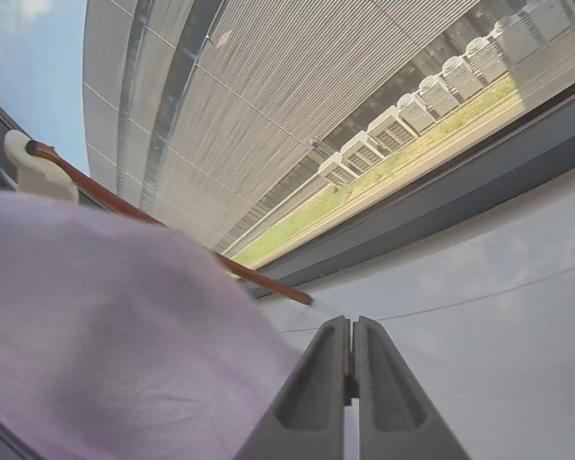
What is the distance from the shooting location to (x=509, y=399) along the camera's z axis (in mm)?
220

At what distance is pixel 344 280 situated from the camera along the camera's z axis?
2.079 ft

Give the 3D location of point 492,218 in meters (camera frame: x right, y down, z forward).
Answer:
(0.299, -0.006, 0.345)

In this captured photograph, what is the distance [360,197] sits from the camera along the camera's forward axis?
57.9 centimetres

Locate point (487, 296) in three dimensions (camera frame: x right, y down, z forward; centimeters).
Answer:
(24.9, 9.6, 30.3)

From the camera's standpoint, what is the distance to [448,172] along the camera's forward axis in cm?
40.6

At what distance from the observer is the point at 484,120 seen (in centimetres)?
32.8

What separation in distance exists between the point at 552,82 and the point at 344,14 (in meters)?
0.306

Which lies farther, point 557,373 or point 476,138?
point 476,138

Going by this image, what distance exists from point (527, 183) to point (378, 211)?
11.47 inches

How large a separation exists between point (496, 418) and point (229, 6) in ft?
2.050

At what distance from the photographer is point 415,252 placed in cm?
46.9

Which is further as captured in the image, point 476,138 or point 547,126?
point 476,138

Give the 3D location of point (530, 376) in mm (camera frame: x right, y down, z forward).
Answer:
(238, 168, 212)

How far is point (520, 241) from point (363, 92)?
314 millimetres

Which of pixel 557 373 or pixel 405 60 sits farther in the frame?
pixel 405 60

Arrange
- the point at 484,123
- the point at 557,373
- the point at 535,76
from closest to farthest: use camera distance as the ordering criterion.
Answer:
1. the point at 557,373
2. the point at 535,76
3. the point at 484,123

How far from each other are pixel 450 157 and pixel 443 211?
96mm

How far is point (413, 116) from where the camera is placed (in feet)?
1.240

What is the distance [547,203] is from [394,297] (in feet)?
0.943

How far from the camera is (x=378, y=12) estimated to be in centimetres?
27.4

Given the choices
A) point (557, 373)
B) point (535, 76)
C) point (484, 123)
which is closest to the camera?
point (557, 373)

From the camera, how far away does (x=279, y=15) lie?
0.327 metres
